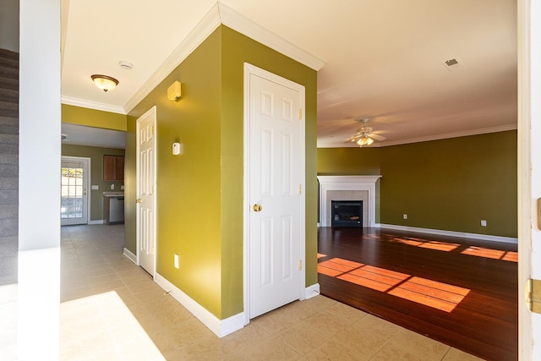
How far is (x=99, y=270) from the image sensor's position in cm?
354

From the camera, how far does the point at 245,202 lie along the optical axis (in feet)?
7.11

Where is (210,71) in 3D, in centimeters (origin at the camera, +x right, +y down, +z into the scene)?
(-49, -90, 216)

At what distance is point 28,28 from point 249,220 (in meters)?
1.68

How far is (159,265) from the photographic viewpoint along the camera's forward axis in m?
3.11

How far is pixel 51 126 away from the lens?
108cm

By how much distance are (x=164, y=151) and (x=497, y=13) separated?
3.28 meters

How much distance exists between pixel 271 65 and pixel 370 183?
619 cm

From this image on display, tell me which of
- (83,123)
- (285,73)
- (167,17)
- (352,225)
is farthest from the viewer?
(352,225)

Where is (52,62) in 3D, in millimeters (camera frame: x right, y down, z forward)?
(-906, -489, 1091)

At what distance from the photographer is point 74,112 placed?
13.2ft

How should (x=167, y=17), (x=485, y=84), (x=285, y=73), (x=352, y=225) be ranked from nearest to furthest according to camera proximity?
(x=167, y=17)
(x=285, y=73)
(x=485, y=84)
(x=352, y=225)

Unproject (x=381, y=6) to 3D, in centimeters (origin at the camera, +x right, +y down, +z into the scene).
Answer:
(82, -129, 194)

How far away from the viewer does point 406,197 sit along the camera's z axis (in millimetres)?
7125

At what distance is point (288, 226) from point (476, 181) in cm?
567

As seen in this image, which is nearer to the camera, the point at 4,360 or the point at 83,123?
the point at 4,360

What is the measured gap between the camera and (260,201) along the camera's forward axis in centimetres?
227

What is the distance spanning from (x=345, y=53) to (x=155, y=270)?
3224 mm

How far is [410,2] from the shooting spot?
190 centimetres

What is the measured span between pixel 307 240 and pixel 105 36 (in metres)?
2.67

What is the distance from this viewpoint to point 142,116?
3684mm

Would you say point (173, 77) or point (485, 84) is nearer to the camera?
point (173, 77)

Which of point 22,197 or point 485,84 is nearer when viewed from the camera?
point 22,197
